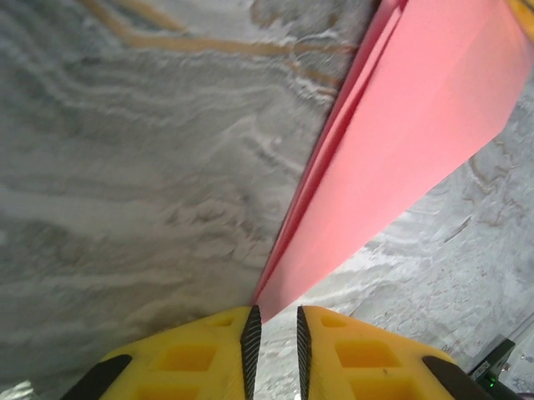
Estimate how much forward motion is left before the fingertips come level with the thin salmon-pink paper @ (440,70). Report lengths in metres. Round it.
0.04
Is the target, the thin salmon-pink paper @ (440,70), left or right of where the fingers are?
right
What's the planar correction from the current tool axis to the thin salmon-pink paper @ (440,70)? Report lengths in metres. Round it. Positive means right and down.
[0.05, -0.06]
